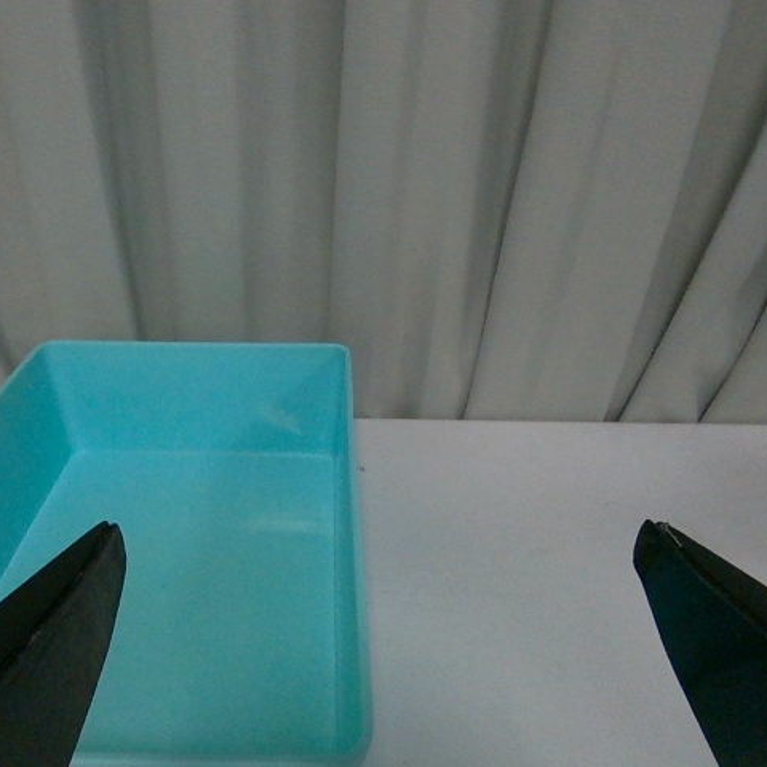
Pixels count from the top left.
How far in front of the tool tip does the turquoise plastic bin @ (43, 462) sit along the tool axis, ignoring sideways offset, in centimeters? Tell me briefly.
31.7 cm ahead.
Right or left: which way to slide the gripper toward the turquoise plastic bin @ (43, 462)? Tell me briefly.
Left, I think.
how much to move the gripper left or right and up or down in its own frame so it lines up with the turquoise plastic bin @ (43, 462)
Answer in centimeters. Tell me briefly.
It's 21.5 cm left and 21.9 cm down.
